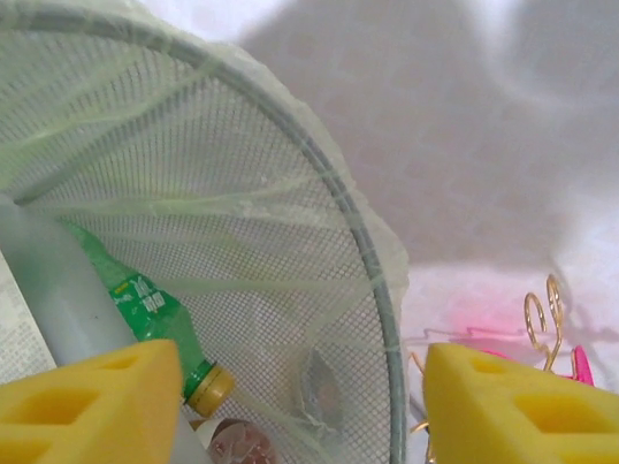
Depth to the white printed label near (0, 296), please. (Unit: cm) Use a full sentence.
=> The white printed label near (0, 296) lies at roughly 20.3 cm from the camera.
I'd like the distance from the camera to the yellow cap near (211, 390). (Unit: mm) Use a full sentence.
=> The yellow cap near (211, 390) has a depth from the camera of 242 mm.
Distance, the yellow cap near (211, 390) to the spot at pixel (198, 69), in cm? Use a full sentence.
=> The straight-line distance between the yellow cap near (211, 390) and the spot at pixel (198, 69) is 16.6 cm.
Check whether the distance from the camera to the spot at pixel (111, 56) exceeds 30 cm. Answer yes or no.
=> no
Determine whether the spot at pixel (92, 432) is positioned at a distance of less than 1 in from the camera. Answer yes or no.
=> no
